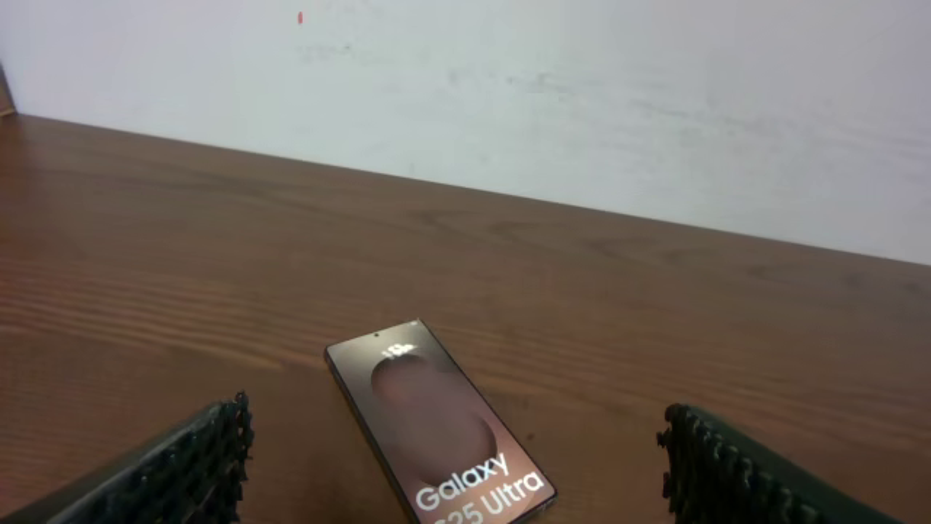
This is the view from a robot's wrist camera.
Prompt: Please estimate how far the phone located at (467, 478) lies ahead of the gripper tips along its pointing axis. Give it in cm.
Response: 10.9 centimetres.

